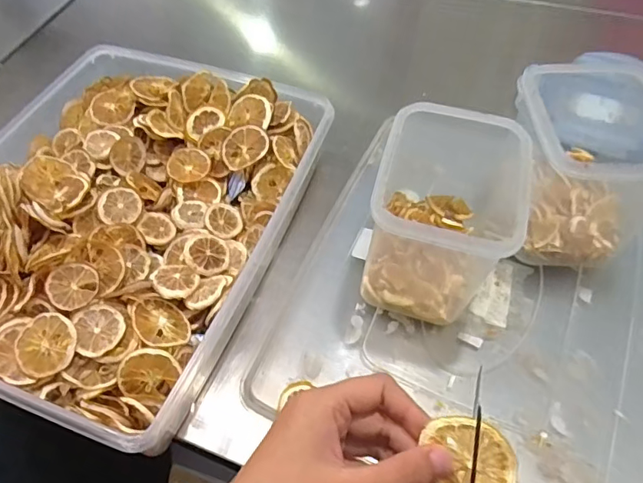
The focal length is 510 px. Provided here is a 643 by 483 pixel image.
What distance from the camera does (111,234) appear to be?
0.40 m

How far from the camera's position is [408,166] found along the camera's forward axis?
52.8 cm

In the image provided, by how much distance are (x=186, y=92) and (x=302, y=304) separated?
0.804 feet

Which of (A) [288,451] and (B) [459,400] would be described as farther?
(B) [459,400]

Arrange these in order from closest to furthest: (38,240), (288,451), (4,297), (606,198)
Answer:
(288,451) → (4,297) → (38,240) → (606,198)

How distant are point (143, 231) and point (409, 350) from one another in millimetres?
243

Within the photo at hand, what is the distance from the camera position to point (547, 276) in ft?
1.49

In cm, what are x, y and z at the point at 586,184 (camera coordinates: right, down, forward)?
(22.1, -4.7, 46.5)

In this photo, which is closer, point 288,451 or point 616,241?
point 288,451

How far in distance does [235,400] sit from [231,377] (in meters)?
0.02

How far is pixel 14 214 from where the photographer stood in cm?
38.9

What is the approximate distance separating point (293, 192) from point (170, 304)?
13.7 centimetres

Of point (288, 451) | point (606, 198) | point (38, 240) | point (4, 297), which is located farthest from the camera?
point (606, 198)

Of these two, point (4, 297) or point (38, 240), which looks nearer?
point (4, 297)

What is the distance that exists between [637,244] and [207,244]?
0.36m

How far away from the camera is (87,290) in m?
0.36

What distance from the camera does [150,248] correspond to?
42.6 centimetres

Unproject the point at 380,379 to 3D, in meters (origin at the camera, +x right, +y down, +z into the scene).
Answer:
(0.032, 0.077, 0.286)

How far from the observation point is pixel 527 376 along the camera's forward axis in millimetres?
402

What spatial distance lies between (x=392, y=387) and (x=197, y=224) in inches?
9.32

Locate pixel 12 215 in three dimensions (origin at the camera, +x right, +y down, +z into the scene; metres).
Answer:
(-0.254, -0.021, 0.387)

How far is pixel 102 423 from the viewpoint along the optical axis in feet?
1.07

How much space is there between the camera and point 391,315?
421 millimetres
